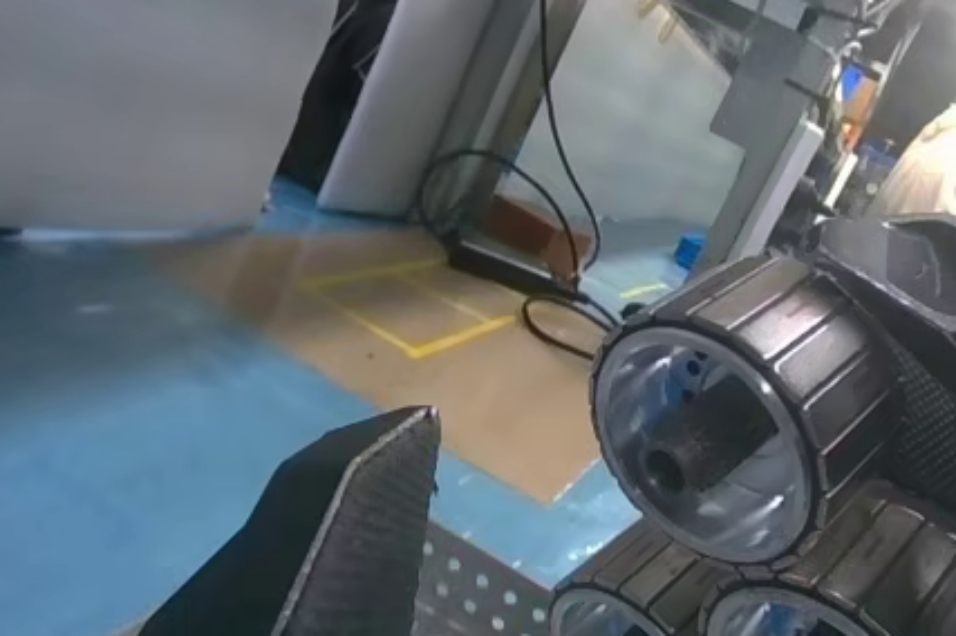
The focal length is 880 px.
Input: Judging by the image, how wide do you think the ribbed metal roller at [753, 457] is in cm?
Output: 3.7 centimetres
